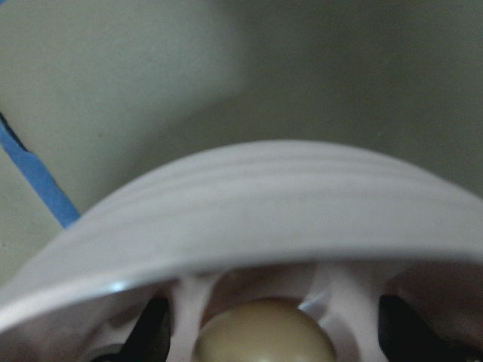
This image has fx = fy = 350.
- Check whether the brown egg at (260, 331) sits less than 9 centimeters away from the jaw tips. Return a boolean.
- true
